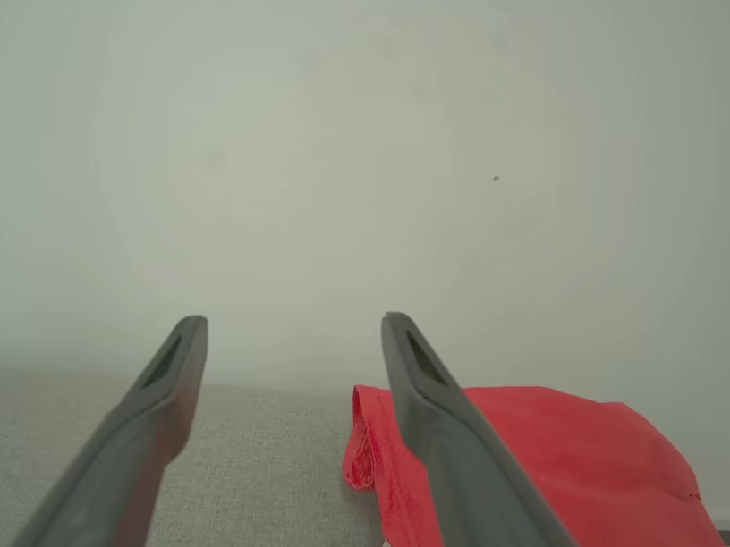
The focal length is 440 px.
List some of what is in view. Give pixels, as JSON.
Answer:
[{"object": "red garment", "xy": [542, 478]}]

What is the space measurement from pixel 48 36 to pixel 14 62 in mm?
47

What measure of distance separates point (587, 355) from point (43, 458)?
0.611 meters

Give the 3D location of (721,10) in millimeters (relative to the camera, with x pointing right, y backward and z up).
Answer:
(358, -475, 265)

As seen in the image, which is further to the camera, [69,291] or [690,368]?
[690,368]

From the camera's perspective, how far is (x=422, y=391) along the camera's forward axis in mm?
88

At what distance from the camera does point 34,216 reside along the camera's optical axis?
1.515 feet

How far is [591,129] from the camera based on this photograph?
505mm

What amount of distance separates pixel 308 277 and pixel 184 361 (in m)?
0.442

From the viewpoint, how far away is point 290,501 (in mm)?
299

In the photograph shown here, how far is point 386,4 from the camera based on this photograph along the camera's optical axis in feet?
1.422

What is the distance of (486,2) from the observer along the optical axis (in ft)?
1.459

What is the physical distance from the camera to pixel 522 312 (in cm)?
57.8

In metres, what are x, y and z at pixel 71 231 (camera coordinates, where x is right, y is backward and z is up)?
(-0.340, -0.473, 0.049)

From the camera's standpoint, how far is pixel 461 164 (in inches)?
19.76

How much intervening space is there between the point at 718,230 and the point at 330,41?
50.0 cm

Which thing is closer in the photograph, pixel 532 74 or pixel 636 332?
pixel 532 74

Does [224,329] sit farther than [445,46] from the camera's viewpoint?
Yes
